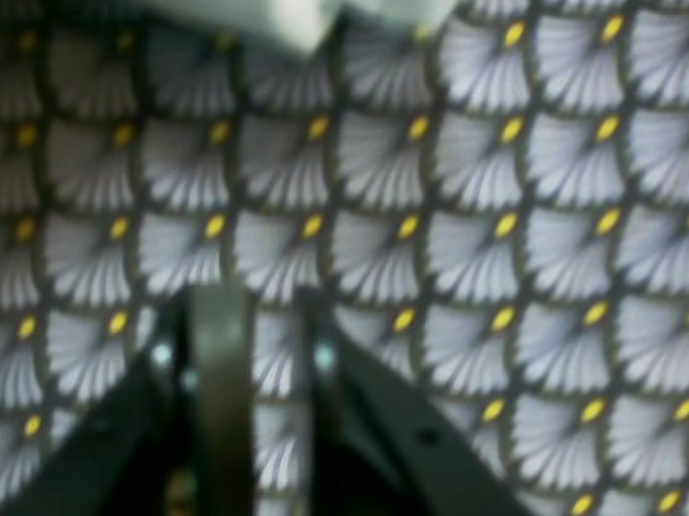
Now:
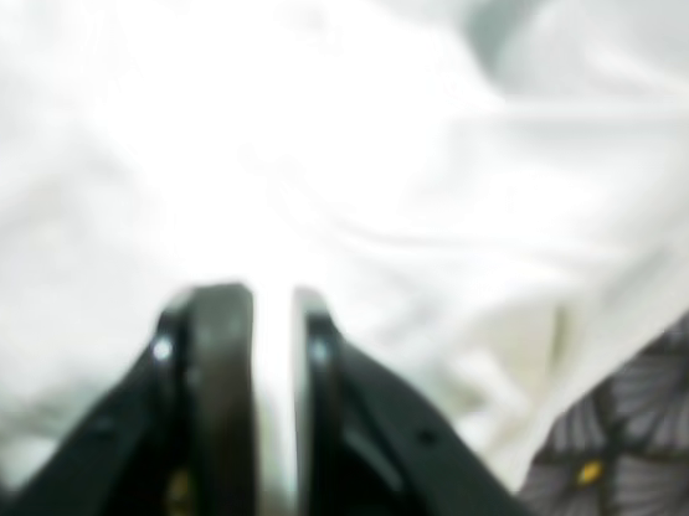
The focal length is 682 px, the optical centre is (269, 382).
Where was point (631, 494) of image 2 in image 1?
[538, 153]
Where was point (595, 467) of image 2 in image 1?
[510, 130]
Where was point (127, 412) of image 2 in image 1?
on the gripper
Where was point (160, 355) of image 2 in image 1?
on the gripper
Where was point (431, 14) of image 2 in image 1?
out of view
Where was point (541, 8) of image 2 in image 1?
out of view
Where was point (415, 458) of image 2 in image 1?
on the gripper
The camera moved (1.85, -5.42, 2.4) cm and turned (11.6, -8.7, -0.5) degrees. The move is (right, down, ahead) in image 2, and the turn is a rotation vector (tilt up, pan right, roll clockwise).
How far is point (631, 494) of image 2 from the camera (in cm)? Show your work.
Same point in image 1: (538, 153)
Lens distortion: small
Without the rotation = (538, 153) rotated by (-11.6, 8.7, 0.5) degrees = (652, 291)
Disparity in y = 291 - 494 = -203 px
Pixels from centre = 291 - 382 = -91 px
Depth = (focal length * move down - pixels from centre * move ahead) / disparity = (682 * (-5.42) - (-91) * 2.4) / (-203) = (-3696.44 - (-218.4)) / (-203) = -3478.04 / (-203) = 17.1 cm
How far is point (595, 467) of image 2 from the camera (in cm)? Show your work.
Same point in image 1: (510, 130)
Lens distortion: small
Without the rotation = (510, 130) rotated by (-11.6, 8.7, 0.5) degrees = (619, 269)
Disparity in y = 269 - 467 = -198 px
Pixels from centre = 269 - 382 = -113 px
Depth = (focal length * move down - pixels from centre * move ahead) / disparity = (682 * (-5.42) - (-113) * 2.4) / (-198) = (-3696.44 - (-271.2)) / (-198) = -3425.24 / (-198) = 17.3 cm
